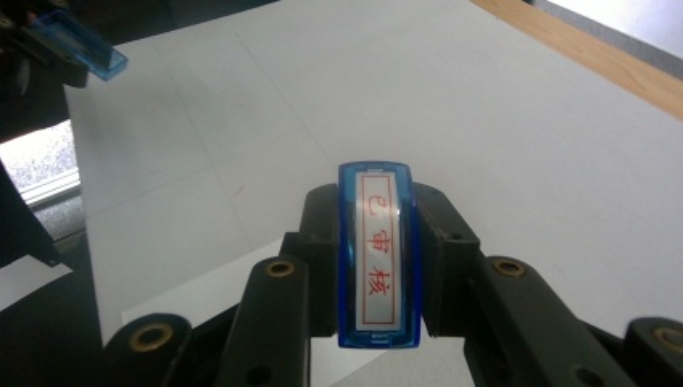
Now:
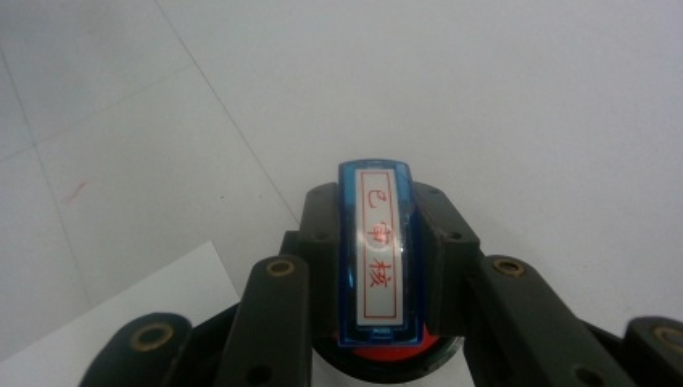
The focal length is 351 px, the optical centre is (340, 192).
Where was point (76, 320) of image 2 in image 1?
[244, 256]
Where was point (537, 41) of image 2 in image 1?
[508, 125]
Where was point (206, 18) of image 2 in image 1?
[310, 102]
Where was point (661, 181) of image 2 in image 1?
[578, 201]
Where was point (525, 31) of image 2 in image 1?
[501, 119]
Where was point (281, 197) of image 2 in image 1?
hidden
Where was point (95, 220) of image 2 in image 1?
[251, 206]
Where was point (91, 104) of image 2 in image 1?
[243, 145]
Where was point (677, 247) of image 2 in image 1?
[586, 234]
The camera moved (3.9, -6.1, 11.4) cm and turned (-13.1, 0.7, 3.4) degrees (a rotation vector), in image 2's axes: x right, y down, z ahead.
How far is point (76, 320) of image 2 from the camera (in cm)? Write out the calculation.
Same point in image 1: (244, 256)
Lens distortion: small
Corrected for the turn = (244, 256) rotated by (13.1, -0.7, -3.4) degrees = (243, 181)
Parallax in x = 243 - 76 = 167 px
Pixels from centre = 243 - 340 = -97 px
Depth = (focal length * move right - pixels from centre * move ahead) / parallax = (351 * 3.9 - (-97) * 11.4) / 167 = (1368.9 - (-1105.8)) / 167 = 2474.7 / 167 = 14.8 cm
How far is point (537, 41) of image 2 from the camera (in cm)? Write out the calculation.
Same point in image 1: (508, 125)
Lens distortion: small
Corrected for the turn = (508, 125) rotated by (13.1, -0.7, -3.4) degrees = (508, 26)
Parallax in x = 508 - 537 = -29 px
Pixels from centre = 508 - 340 = 168 px
Depth = (focal length * move right - pixels from centre * move ahead) / parallax = (351 * 3.9 - 168 * 11.4) / (-29) = (1368.9 - 1915.2) / (-29) = -546.3 / (-29) = 18.8 cm
